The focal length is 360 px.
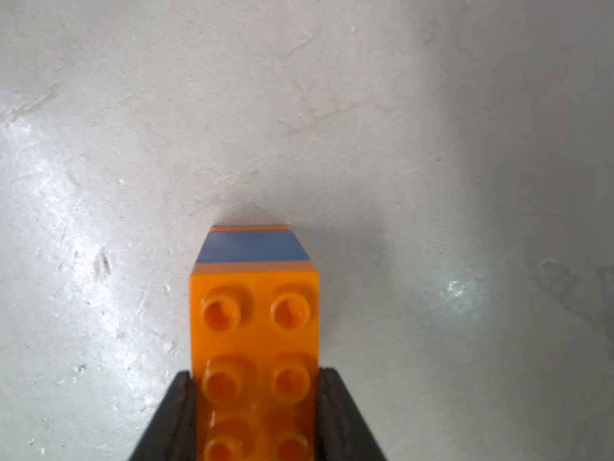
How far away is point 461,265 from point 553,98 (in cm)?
7.3

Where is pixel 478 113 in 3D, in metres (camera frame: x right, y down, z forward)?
(0.068, -0.045, 0.153)

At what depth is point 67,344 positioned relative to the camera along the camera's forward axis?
13.9cm

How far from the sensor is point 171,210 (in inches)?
5.38

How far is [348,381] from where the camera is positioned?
0.539ft

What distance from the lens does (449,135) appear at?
0.500ft

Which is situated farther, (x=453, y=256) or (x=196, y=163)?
(x=453, y=256)

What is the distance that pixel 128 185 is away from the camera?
13.2 cm

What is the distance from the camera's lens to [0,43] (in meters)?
0.11

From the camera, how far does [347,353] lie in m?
0.16

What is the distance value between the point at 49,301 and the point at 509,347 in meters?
0.19

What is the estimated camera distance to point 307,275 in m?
0.10

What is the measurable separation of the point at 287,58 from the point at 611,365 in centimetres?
18.8

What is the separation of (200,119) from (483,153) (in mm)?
115

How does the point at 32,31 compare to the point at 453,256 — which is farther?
the point at 453,256

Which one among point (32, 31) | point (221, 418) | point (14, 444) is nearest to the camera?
point (221, 418)

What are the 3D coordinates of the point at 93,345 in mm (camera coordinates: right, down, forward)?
(-88, 44, 141)

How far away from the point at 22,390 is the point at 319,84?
0.548 ft

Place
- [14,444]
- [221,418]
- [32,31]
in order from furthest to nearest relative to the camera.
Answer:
1. [14,444]
2. [32,31]
3. [221,418]

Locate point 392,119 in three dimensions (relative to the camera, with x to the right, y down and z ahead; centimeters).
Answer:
(3.3, -4.2, 14.7)

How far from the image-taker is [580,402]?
0.611 ft

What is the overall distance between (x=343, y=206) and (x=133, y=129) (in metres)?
0.09
